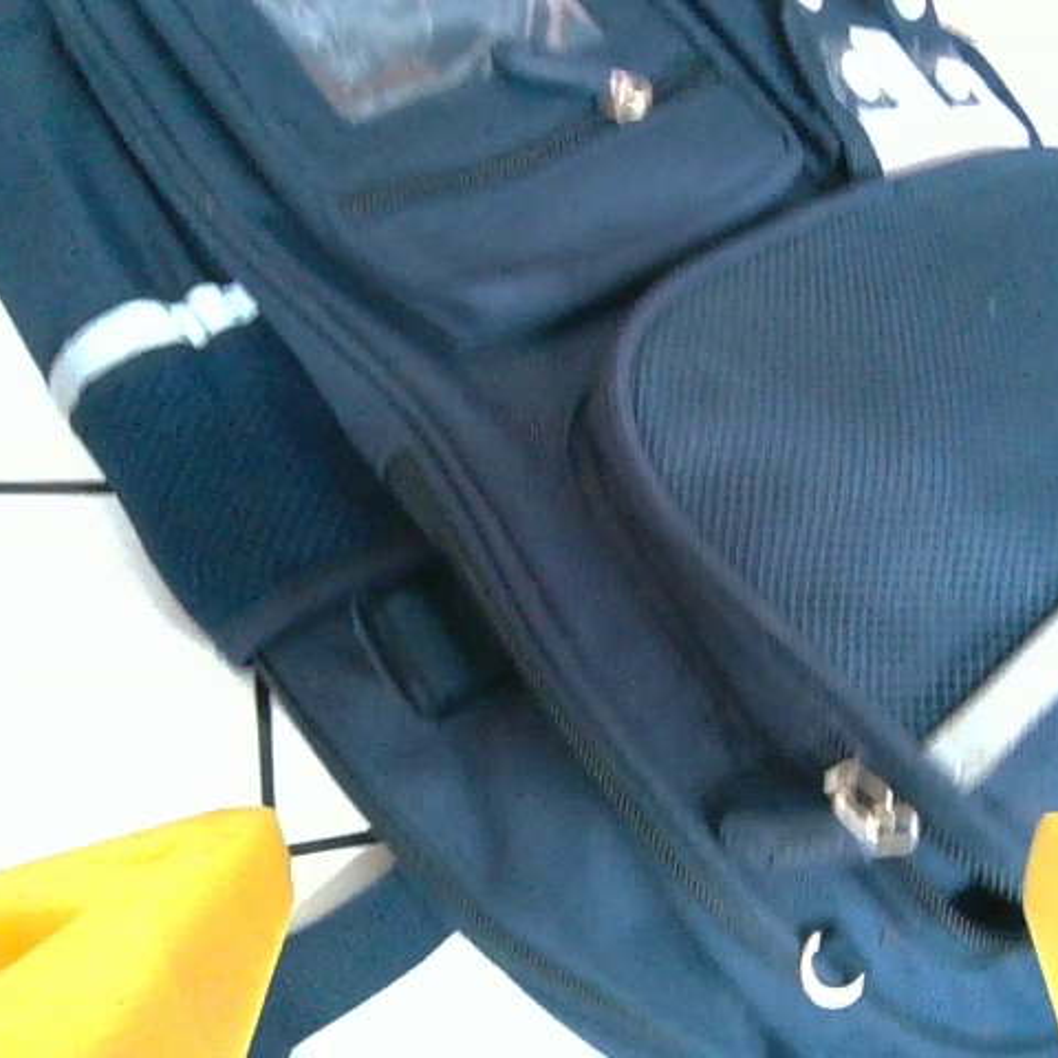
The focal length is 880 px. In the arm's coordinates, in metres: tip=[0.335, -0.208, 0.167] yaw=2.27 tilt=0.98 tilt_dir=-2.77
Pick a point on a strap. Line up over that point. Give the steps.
Strap: pixel (340, 959)
Spot straight below the gripper: (391, 906)
Error right in the image ≈ -0.010 m
Error up in the image ≈ -0.012 m
Image right, in the arm's axes = (cos(yaw), sin(yaw)) = (cos(2.27), sin(2.27)) = (-0.644, 0.765)
Image up, in the arm's axes = (-sin(yaw), cos(yaw)) = (-0.765, -0.644)
Move = error right * image right + error up * image up = -0.010 * (-0.644, 0.765) + (-0.012) * (-0.765, -0.644) = (0.016, 0.000) m
New position = tip + move = (0.335, -0.208) + (0.016, 0.000) = (0.351, -0.208) m
Distance to move = sqrt(0.016^2 + 0.000^2) = 0.016 m
Lined up before moving (within 0.02 m)? 0.016 < 0.02, so yes
